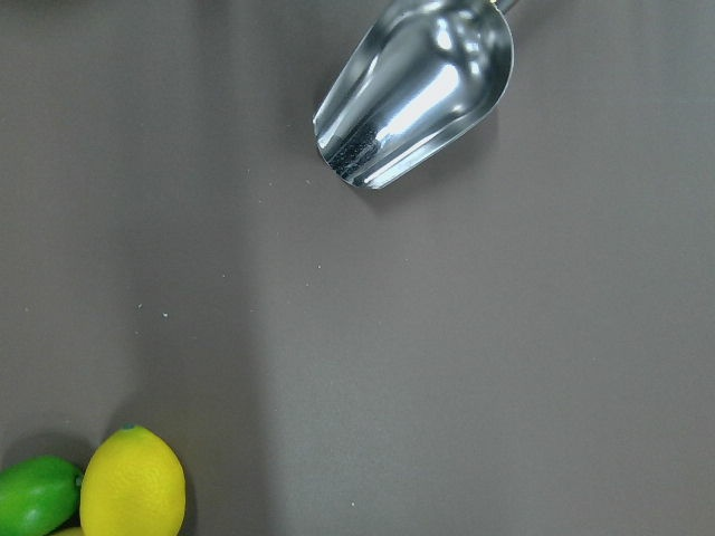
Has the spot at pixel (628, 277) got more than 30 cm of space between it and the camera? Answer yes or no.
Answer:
yes
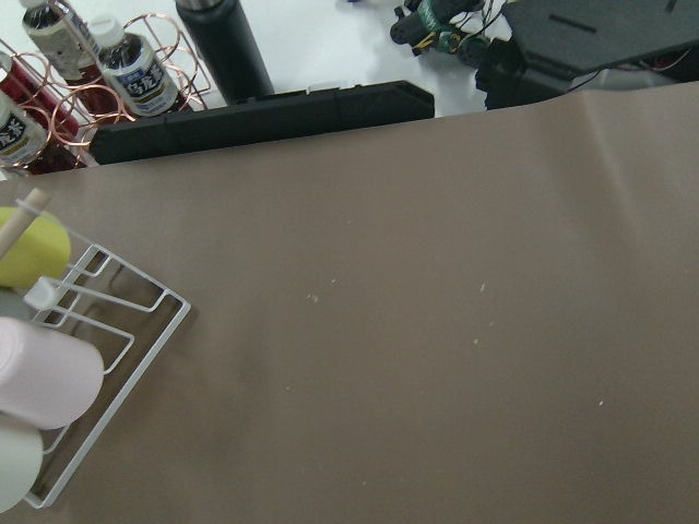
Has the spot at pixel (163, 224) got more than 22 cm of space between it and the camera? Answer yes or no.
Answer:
yes
